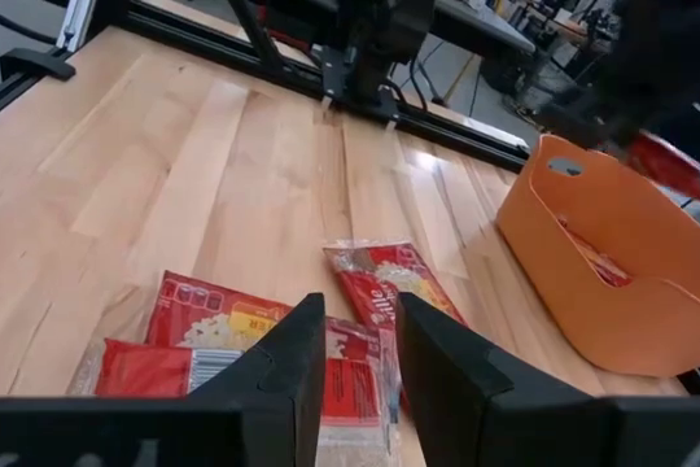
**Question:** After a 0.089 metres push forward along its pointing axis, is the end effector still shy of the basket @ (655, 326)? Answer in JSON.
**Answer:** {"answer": true}

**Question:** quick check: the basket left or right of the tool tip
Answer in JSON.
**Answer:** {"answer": "right"}

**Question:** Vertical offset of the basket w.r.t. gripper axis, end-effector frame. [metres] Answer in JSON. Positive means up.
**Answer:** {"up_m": -0.146}

